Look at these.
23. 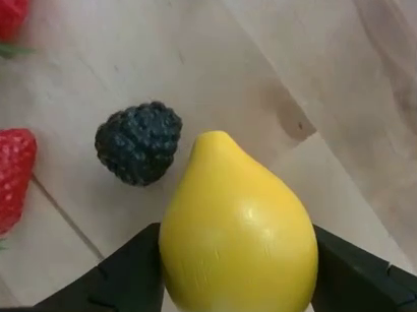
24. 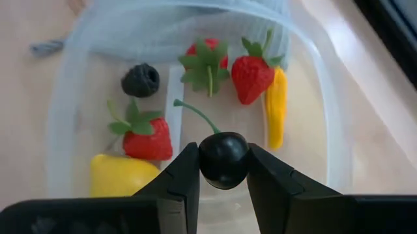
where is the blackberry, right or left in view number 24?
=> left
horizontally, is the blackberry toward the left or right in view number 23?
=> left
